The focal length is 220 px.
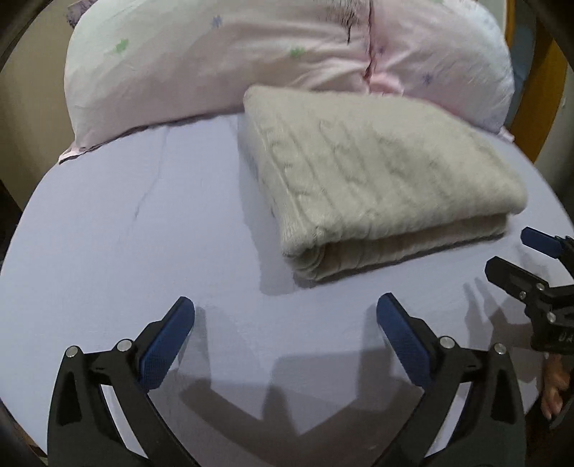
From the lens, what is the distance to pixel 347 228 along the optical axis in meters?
0.089

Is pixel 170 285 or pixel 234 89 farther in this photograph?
pixel 234 89

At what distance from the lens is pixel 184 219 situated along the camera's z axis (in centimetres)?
14.2

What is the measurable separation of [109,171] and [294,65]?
0.854 ft

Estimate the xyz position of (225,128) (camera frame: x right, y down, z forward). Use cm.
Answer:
(-6.1, -12.0, 21.8)

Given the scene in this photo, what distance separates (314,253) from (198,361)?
0.251ft

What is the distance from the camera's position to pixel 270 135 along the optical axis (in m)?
0.110

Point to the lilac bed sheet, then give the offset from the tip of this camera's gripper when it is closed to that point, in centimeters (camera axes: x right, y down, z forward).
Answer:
(125, 251), offset (-10.8, -2.4, -0.4)

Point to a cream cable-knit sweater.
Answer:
(380, 179)

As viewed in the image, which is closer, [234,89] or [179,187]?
[179,187]

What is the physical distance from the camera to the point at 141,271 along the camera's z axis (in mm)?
118

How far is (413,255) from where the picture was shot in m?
0.124

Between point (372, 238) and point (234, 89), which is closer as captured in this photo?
point (372, 238)

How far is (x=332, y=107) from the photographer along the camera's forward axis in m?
0.128

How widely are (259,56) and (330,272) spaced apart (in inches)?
10.18

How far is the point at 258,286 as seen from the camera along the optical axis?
11.4 centimetres

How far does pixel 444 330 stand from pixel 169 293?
0.161 metres

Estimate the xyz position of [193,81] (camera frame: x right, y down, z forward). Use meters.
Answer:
(-0.106, -0.186, 0.202)

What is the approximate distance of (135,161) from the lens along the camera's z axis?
0.629 feet
